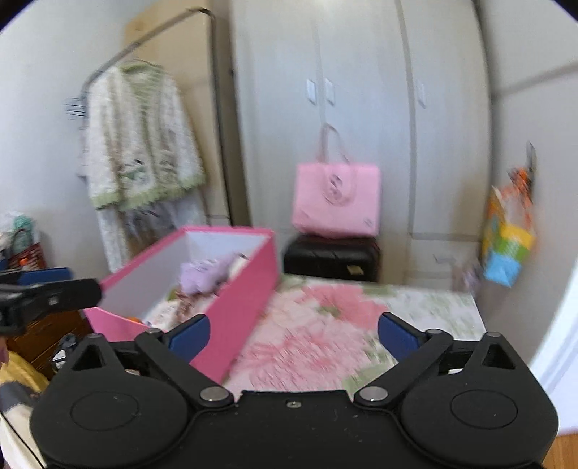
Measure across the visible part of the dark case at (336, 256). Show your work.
Physical span ≈ 34.9 cm
Edges: (283, 252), (379, 260)
Span in pixels = √((379 - 283)² + (260 - 252)²) = 96 px
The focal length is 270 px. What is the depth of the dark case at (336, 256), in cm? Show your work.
Distance = focal length × physical span / span in pixels = 270 × 34.9 / 96 = 98.2 cm
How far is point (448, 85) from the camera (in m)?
0.750
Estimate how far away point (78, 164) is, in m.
1.123
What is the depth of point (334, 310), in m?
0.436
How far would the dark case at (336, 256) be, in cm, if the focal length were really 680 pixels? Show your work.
Distance = focal length × physical span / span in pixels = 680 × 34.9 / 96 = 247.2 cm
